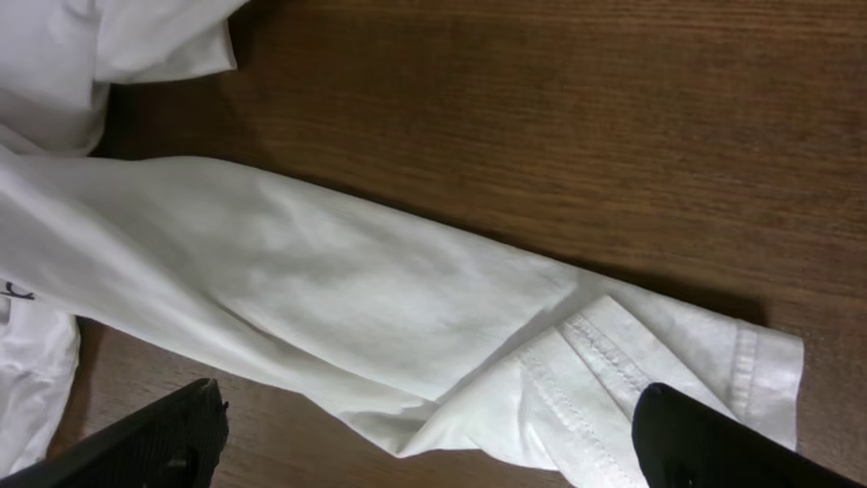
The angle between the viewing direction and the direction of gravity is 13 degrees.
